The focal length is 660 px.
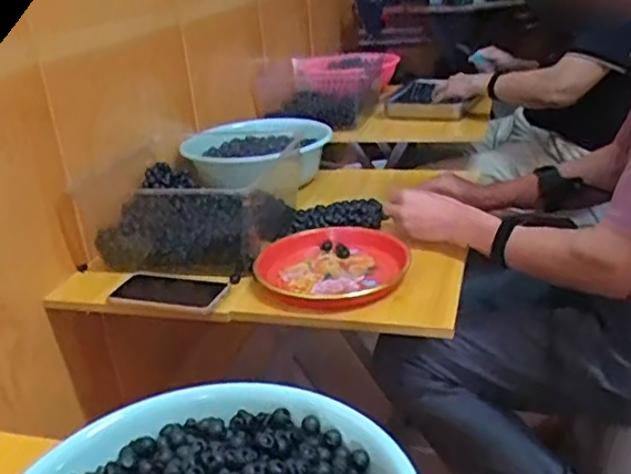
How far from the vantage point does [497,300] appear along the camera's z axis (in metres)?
1.04

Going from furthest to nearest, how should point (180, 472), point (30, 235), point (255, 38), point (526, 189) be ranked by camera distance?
point (255, 38) > point (526, 189) > point (30, 235) > point (180, 472)

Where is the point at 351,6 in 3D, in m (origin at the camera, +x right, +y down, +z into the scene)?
(0.117, -0.752, 2.141)

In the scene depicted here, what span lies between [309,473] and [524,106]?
123.5 centimetres

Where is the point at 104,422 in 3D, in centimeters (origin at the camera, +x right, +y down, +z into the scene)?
(-17.7, 15.6, 55.2)

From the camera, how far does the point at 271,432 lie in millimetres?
548

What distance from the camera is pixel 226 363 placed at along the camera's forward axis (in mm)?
1138

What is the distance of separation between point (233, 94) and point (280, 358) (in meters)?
0.67

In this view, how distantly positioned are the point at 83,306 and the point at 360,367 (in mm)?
584

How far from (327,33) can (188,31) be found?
3.314ft

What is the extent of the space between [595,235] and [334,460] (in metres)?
0.48

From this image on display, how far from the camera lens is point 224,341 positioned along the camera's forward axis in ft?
3.67

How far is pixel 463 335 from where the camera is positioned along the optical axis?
0.97 metres

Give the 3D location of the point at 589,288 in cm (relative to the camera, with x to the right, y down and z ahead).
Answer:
(36.7, 6.9, 88.0)

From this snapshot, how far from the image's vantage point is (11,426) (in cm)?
91.5

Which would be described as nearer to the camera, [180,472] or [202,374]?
[180,472]

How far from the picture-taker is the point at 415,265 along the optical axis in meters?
0.99

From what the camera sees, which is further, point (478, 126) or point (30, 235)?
point (478, 126)

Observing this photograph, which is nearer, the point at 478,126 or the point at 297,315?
the point at 297,315

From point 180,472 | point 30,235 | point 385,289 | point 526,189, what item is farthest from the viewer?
point 526,189

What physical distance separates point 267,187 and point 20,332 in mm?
486

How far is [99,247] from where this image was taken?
1016 mm

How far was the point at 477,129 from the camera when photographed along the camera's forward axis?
1653 millimetres
